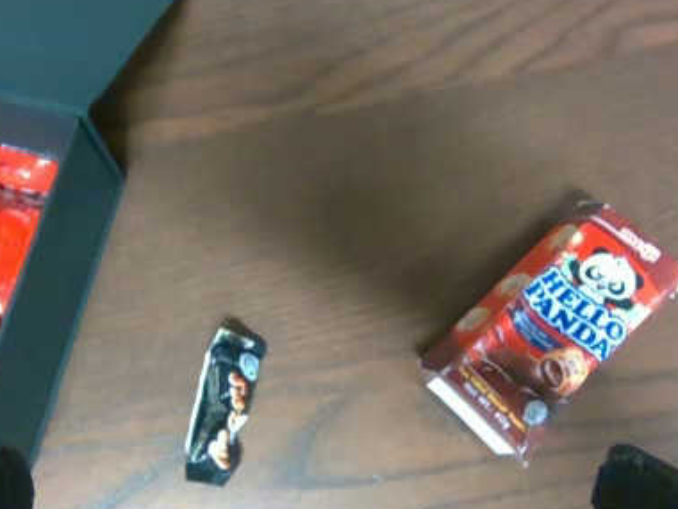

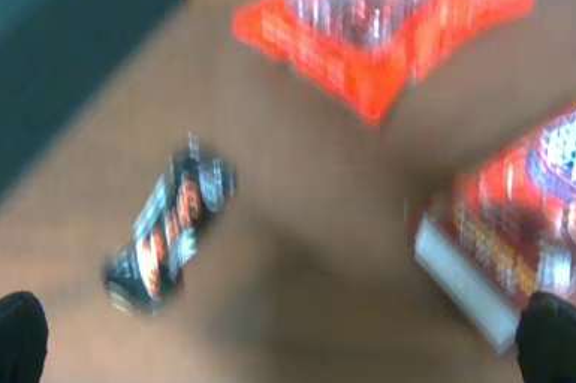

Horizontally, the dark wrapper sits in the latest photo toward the left.
